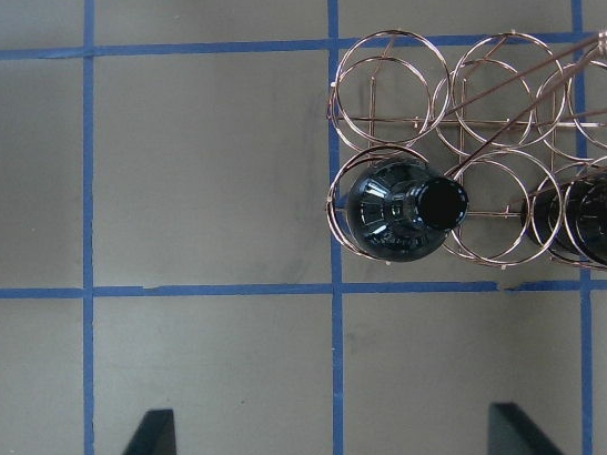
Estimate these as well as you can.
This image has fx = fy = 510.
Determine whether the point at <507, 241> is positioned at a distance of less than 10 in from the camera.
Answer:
No.
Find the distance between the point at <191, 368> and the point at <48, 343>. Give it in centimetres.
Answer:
14.5 cm.
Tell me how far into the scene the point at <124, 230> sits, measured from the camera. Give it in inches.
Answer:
19.8 in.
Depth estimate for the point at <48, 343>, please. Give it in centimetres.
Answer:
50.3 cm.
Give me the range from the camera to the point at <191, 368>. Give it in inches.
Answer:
19.8 in.
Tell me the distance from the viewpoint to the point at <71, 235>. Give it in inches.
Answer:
19.8 in.
